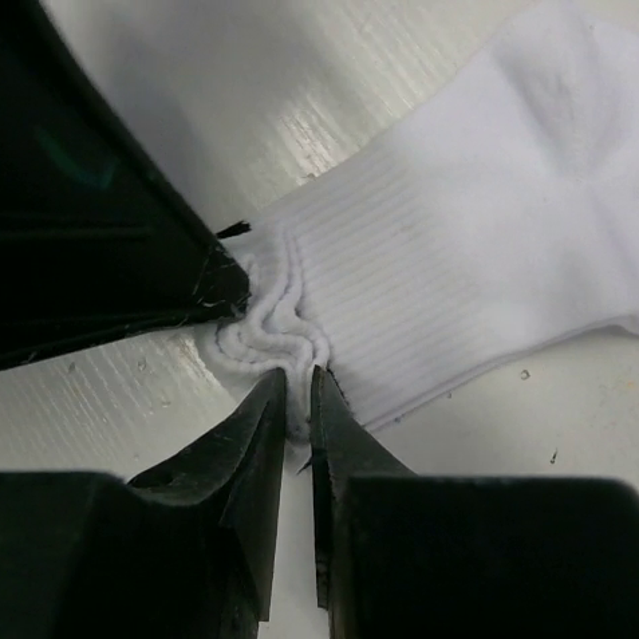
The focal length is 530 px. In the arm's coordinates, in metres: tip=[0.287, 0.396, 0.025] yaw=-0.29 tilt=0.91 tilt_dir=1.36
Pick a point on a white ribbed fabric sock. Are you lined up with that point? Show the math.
White ribbed fabric sock: pixel (549, 204)
Going straight down, the gripper lands at: (303, 381)
Offset right in the picture ≈ 0.072 m
Offset up in the picture ≈ 0.052 m
Picture right, in the arm's axes = (cos(yaw), sin(yaw)) = (cos(-0.29), sin(-0.29)) = (0.958, -0.286)
Picture up, in the arm's axes = (-sin(yaw), cos(yaw)) = (0.286, 0.958)
Move = offset right × picture right + offset up × picture up = 0.072 × (0.958, -0.286) + 0.052 × (0.286, 0.958) = (0.084, 0.029) m
Goal = tip + move = (0.287, 0.396) + (0.084, 0.029) = (0.371, 0.425) m
Distance to move = √(0.084² + 0.029²) = 0.089 m
Lined up (within 0.02 m)? 0.089 ≥ 0.02, so no
